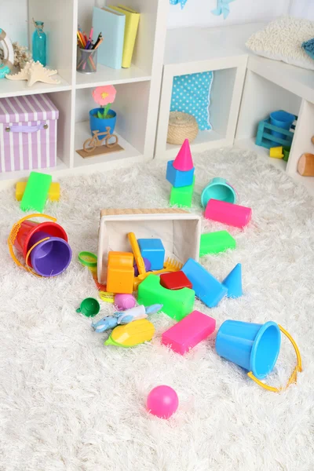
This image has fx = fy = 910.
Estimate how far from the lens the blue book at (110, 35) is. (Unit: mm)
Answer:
Roughly 2942 mm.
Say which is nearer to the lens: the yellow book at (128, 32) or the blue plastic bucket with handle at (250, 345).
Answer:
The blue plastic bucket with handle, by the look of it.
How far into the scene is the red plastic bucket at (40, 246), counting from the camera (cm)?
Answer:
The camera is 247.1 cm from the red plastic bucket at (40, 246).
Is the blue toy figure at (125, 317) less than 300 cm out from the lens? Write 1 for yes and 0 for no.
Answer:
1
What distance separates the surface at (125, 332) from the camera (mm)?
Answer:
Roughly 2305 mm.
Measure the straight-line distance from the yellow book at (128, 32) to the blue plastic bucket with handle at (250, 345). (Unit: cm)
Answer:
It's about 120.1 cm.
